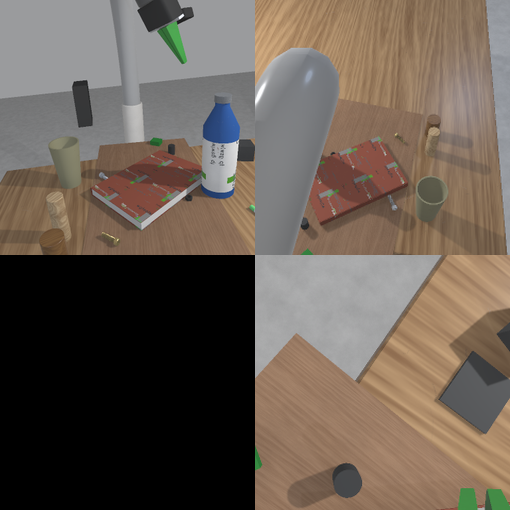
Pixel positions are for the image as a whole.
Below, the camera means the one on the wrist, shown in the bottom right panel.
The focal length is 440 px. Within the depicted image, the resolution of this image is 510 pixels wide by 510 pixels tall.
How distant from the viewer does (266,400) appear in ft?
1.061

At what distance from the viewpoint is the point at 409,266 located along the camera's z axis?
1128 millimetres

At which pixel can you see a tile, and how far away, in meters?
[478,392], 0.344 meters

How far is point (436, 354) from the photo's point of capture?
1.124 ft

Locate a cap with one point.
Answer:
[346, 480]

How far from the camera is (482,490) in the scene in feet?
1.138

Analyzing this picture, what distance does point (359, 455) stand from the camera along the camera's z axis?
33.3 cm
